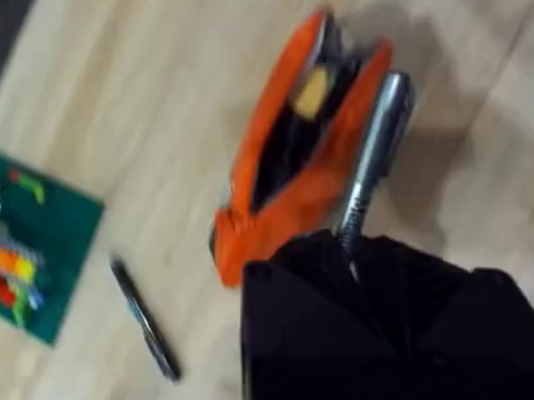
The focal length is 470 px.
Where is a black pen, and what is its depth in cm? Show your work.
Location: (155, 343)
Edges: (111, 259), (176, 381)
Size in pixels = sqrt((176 - 111)^2 + (381 - 259)^2) = 138 px
Physical size ≈ 13.5 cm
Distance from the camera = focal length * physical size / size in pixels = 470 * 13.5 / 138 = 46.0 cm
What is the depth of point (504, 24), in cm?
39.5
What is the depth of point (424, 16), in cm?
41.1
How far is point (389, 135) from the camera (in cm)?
19.5
